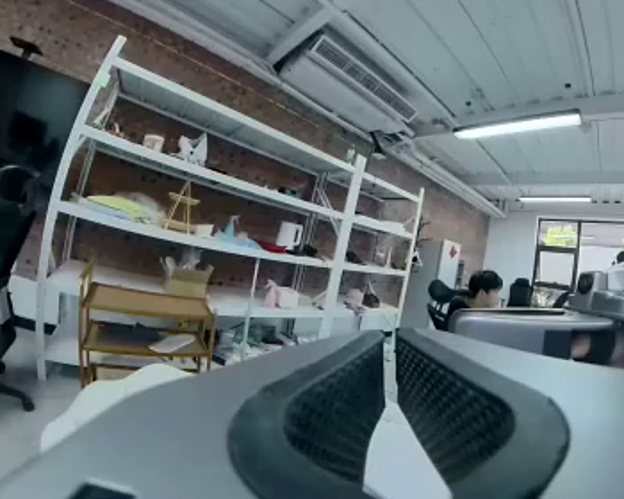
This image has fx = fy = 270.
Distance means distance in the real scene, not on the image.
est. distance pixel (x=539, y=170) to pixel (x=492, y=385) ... 14.6 ft
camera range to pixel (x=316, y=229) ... 9.3 ft
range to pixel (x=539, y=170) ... 9.6 ft
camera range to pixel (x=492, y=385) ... 0.2 ft
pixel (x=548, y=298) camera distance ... 13.5 ft
